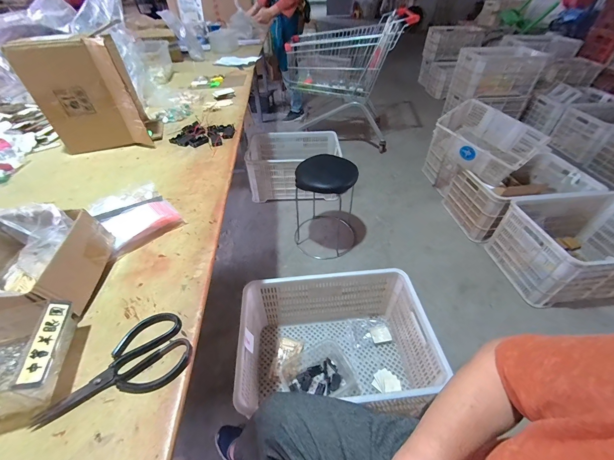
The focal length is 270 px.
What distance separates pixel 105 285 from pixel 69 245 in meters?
0.091

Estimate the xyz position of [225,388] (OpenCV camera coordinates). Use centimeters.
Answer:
(-30.6, 60.0, 100.1)

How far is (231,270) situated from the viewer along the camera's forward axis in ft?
4.478

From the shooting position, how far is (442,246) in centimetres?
152.4

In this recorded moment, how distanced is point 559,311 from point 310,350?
1149 millimetres

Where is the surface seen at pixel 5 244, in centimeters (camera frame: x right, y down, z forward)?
(-55.4, 2.6, 48.8)

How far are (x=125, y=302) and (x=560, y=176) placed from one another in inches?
88.21

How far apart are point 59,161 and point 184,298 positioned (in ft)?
2.467

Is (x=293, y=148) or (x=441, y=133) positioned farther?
(x=293, y=148)

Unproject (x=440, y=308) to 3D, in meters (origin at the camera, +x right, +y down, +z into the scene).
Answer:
(0.618, 0.365, 1.230)

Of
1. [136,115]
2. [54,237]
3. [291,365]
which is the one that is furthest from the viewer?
[291,365]

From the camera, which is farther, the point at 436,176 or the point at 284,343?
the point at 436,176

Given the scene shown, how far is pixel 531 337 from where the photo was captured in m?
0.325

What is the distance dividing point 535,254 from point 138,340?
1561 mm

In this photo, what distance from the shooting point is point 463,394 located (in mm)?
316

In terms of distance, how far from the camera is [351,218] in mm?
1689

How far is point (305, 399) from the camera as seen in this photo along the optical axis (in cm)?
55.4

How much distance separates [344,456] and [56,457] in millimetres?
411

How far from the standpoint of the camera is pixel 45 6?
130.7 cm

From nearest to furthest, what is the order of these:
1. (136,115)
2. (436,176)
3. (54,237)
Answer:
(54,237) → (136,115) → (436,176)

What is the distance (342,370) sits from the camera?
102.4 cm

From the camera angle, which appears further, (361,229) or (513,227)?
(361,229)

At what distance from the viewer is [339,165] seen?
131.4 centimetres
